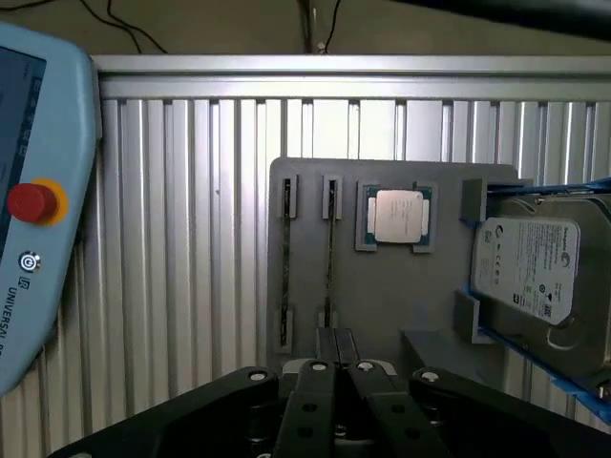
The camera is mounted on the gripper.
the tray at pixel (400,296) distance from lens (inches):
13
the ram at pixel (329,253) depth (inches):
12
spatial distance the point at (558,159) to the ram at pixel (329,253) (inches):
8
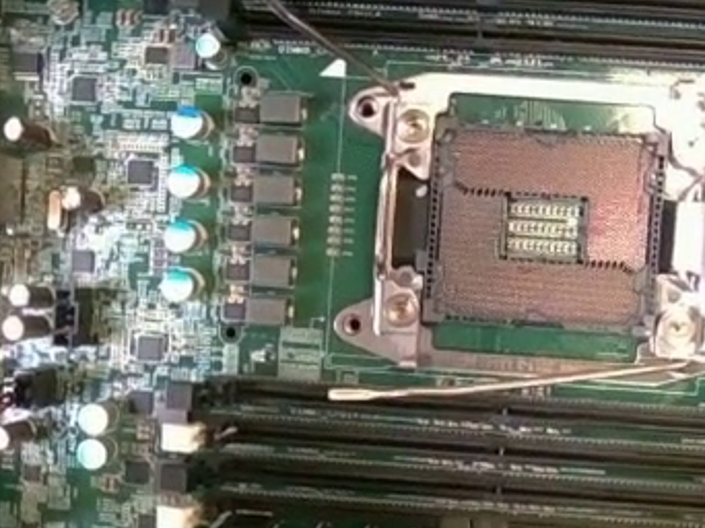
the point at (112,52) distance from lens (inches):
9
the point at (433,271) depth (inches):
8
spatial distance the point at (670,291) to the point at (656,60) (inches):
2
